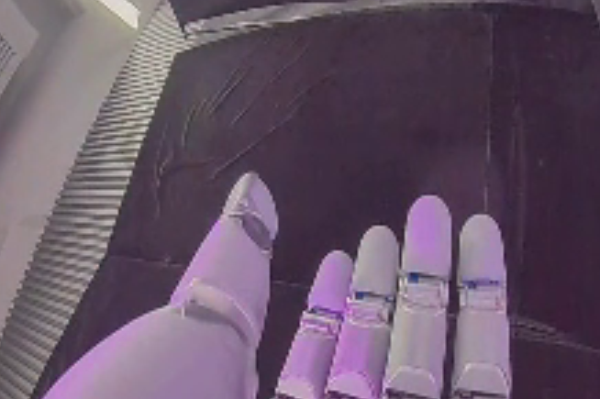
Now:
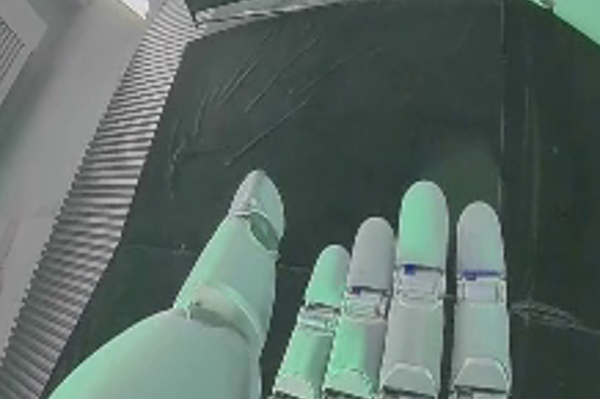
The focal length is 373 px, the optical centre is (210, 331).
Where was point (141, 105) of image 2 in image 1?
[129, 116]
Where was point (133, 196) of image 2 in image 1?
[120, 207]
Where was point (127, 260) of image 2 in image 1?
[114, 271]
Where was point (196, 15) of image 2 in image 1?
[186, 26]
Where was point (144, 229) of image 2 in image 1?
[130, 241]
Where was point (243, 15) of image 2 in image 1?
[232, 26]
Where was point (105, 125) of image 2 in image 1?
[94, 135]
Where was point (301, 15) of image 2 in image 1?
[288, 27]
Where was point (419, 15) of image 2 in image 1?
[407, 28]
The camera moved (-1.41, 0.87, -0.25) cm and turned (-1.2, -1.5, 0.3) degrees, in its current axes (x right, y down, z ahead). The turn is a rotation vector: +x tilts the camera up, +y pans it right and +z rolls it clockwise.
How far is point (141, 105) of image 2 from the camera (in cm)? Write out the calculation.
Same point in image 1: (129, 116)
Lens distortion: too large to triangulate
Depth ~ 148.6 cm
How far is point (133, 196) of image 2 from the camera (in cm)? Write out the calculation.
Same point in image 1: (120, 207)
Lens distortion: too large to triangulate
Depth ~ 126.2 cm
